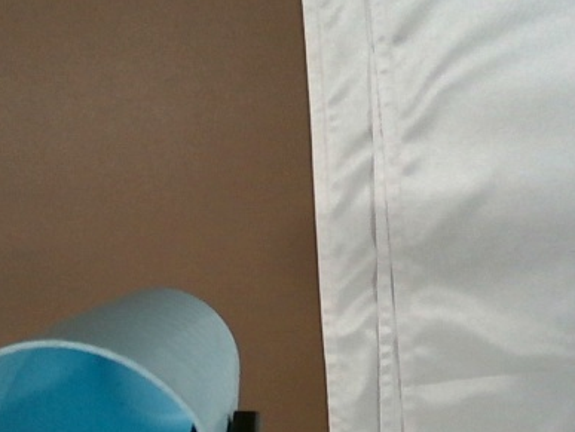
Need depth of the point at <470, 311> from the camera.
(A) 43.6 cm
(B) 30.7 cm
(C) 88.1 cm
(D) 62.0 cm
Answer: A
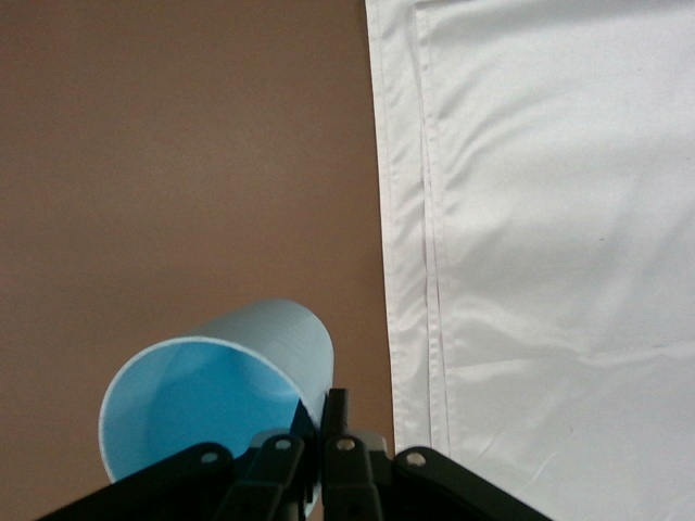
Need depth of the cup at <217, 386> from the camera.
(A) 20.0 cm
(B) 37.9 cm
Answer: A
